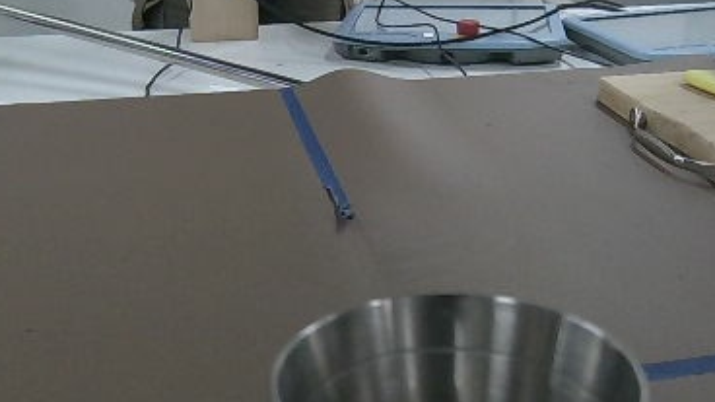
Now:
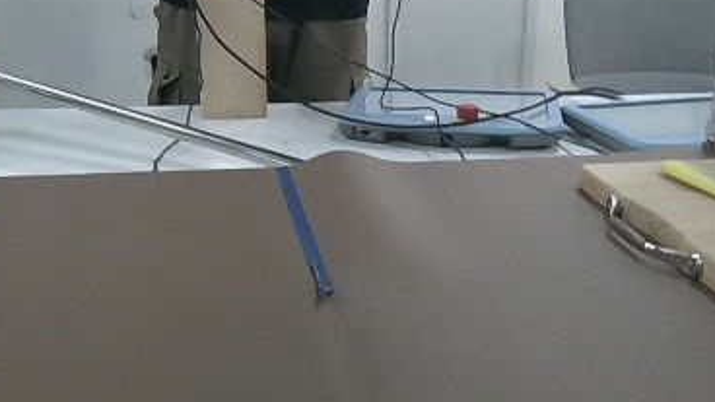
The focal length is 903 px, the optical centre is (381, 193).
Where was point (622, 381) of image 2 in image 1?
[666, 299]
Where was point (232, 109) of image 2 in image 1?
[222, 31]
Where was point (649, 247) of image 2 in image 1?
[679, 159]
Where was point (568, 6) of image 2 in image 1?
out of view
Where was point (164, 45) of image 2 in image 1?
out of view
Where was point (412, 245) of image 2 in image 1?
[431, 164]
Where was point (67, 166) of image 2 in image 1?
[56, 94]
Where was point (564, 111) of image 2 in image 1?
[566, 24]
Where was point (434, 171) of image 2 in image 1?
[447, 88]
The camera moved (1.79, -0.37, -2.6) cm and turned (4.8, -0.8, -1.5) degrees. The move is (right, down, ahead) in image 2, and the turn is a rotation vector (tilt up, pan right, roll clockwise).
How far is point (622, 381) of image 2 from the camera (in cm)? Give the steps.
In image 1: (666, 299)
Lens distortion: small
With the camera's turn undone = (666, 299) rotated by (-4.8, 0.8, 1.5) degrees = (680, 385)
Parallax in x = 680 - 622 = 58 px
Pixels from centre = 680 - 381 = 299 px
Depth = (focal length * move right - pixels from centre * move ahead) / parallax = (903 * 1.79 - 299 * (-2.6)) / 58 = (1616.37 - (-777.4)) / 58 = 2393.77 / 58 = 41.3 cm
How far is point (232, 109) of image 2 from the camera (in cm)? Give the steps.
In image 1: (222, 31)
Lens distortion: small
With the camera's turn undone = (222, 31) rotated by (-4.8, 0.8, 1.5) degrees = (240, 105)
Parallax in x = 240 - 232 = 8 px, too small to triangulate
Depth by eye ≈ 127.1 cm
